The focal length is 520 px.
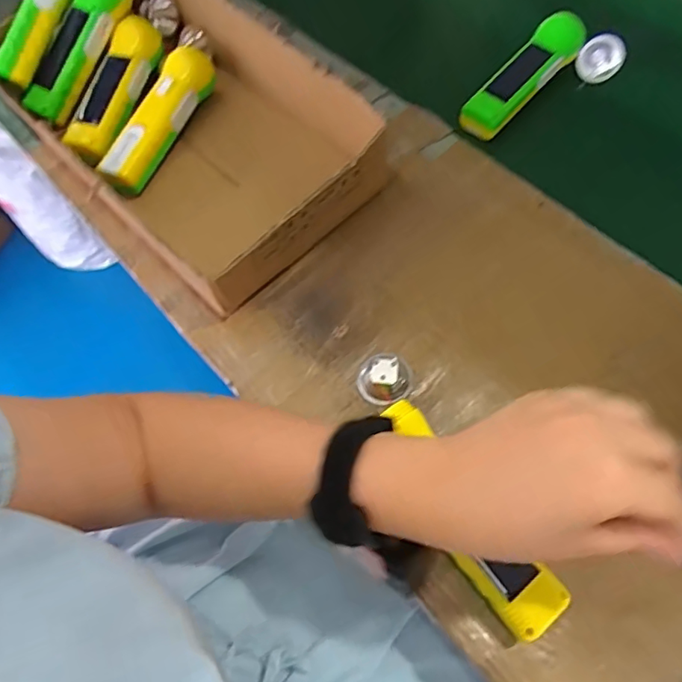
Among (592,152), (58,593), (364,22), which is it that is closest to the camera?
(58,593)

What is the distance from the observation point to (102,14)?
523 millimetres

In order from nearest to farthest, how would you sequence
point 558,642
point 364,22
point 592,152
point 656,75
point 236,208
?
point 558,642, point 236,208, point 656,75, point 592,152, point 364,22

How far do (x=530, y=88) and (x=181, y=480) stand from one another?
1.628 ft

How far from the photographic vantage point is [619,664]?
13.59 inches

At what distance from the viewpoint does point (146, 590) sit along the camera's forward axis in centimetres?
25.3

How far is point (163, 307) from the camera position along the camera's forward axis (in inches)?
18.69

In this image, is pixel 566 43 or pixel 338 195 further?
pixel 566 43

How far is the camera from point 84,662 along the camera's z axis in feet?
0.665

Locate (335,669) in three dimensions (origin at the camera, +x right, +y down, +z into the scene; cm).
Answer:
(-0.3, 24.0, 39.9)

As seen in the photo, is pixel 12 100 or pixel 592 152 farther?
pixel 592 152

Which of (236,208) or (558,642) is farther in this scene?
(236,208)

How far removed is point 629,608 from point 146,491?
323mm

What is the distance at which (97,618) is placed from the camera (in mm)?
222

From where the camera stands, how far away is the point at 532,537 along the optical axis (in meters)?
0.232

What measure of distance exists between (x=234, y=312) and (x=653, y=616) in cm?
37.9

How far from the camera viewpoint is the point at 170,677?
221 millimetres

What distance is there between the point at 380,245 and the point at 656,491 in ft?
1.028

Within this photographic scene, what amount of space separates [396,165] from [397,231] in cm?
8.1

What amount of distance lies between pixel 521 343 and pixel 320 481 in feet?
0.768

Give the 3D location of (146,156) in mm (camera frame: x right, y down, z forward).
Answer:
(-189, -181, 504)

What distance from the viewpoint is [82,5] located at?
0.534 metres

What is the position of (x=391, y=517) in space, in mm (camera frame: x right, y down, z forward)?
(25, 87, 265)
